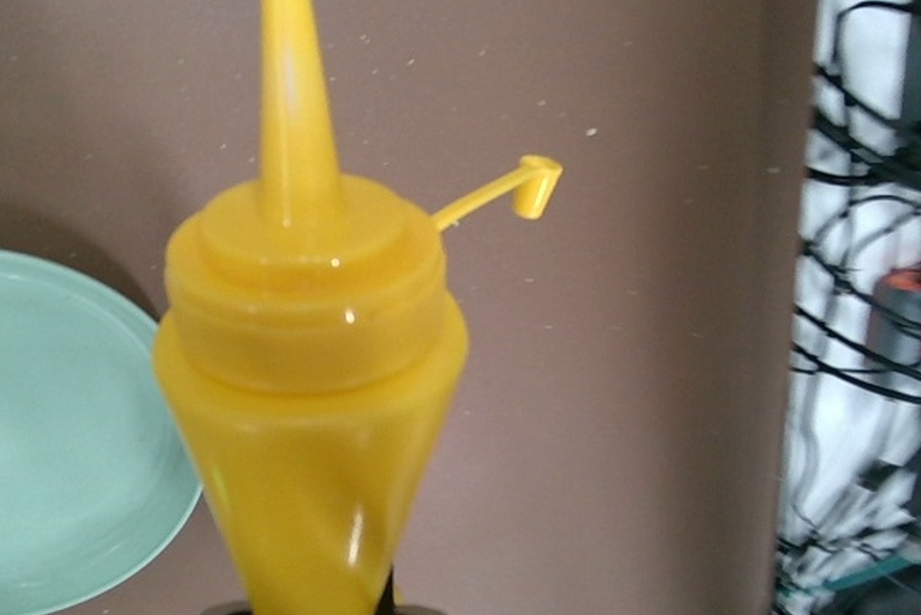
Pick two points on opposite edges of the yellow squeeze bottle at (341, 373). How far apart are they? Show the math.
Physical size ≈ 4.6 cm
Edge pixels: (169, 310), (444, 412)
Size in the image = √((444 − 169)² + (412 − 310)²) = 293 px
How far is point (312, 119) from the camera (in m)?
0.094
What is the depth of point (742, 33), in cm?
35.6
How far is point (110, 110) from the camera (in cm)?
27.5
